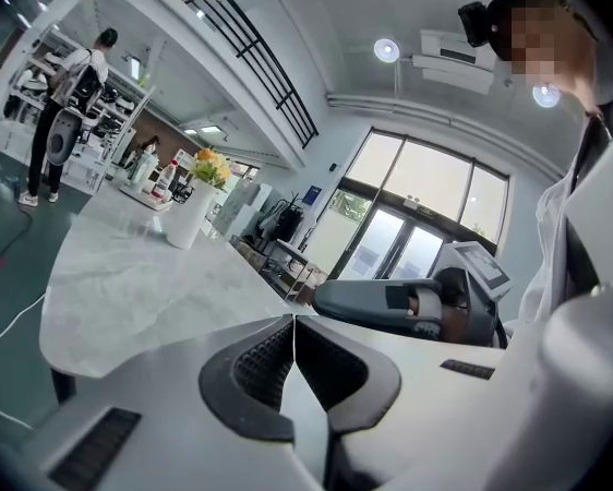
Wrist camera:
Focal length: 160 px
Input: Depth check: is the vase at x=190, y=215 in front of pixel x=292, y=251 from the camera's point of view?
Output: Yes.
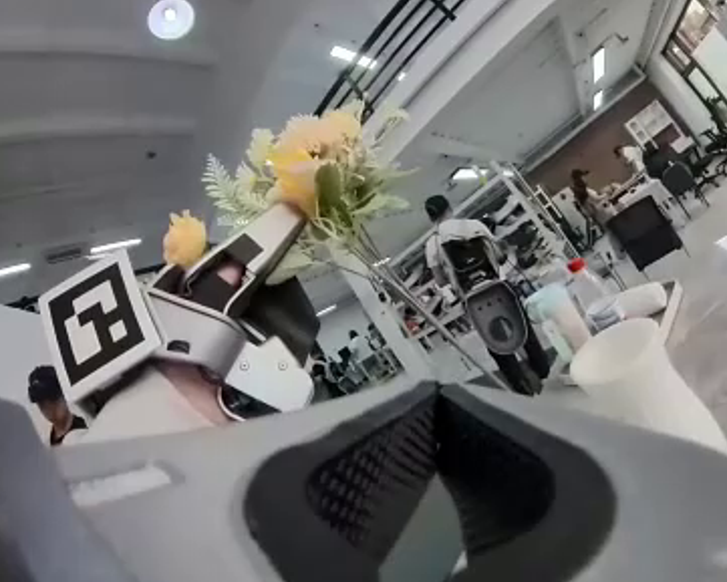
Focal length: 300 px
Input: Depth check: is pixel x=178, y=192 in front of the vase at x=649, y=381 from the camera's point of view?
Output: No.
